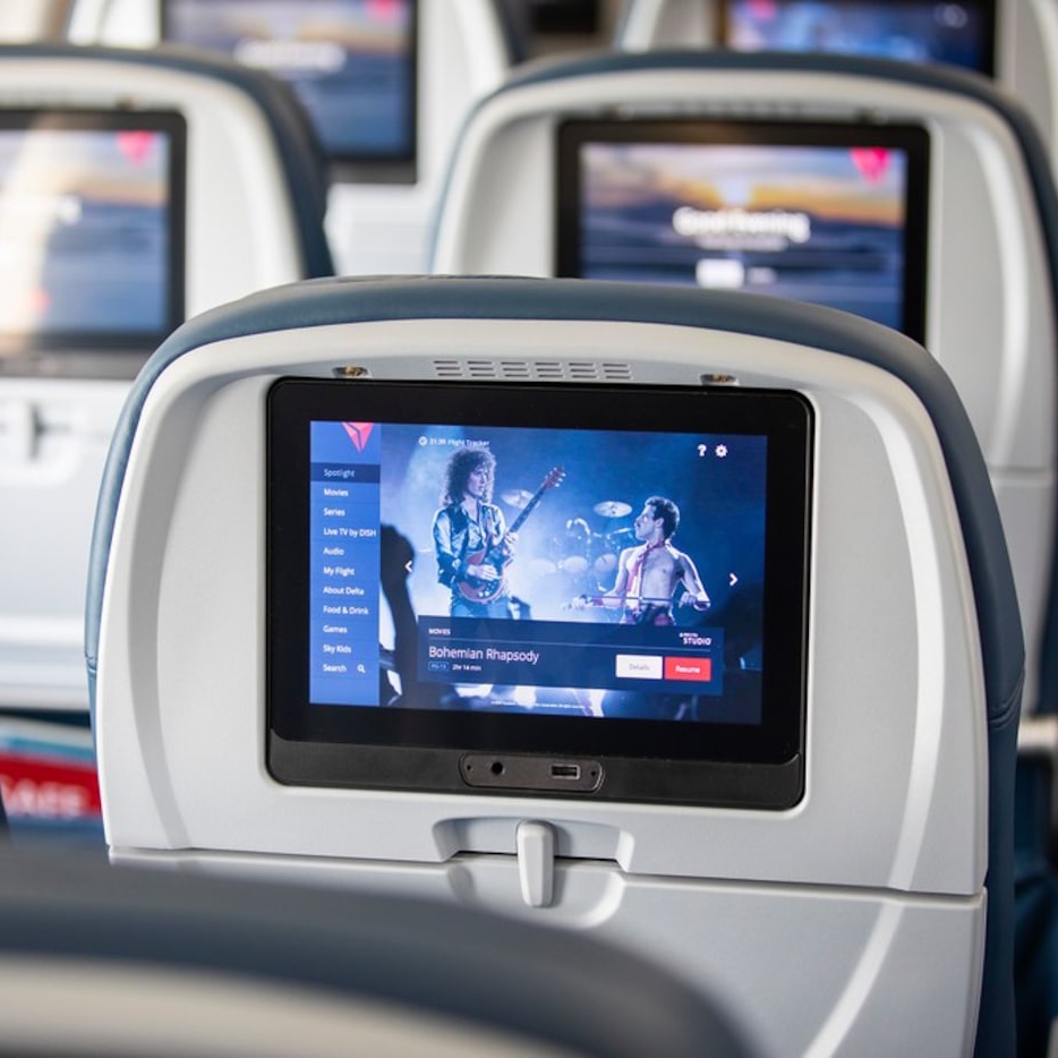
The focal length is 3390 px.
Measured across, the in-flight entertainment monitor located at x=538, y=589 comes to 0.9 ft.
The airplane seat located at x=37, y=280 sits 8.5 ft from the camera.
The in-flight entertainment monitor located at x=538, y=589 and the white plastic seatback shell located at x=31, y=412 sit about 3.3 ft from each other.
